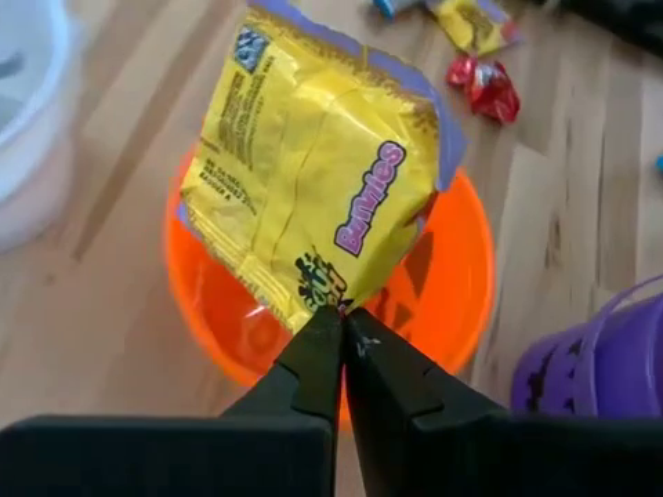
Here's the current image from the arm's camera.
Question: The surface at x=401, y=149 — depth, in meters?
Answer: 0.095 m

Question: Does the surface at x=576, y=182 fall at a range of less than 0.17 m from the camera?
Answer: no

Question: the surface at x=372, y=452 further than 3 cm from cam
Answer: yes

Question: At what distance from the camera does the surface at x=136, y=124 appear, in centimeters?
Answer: 29.9 cm

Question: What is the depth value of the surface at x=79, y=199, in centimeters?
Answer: 27.1 cm

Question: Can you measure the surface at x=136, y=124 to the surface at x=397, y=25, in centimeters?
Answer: 24.9 cm

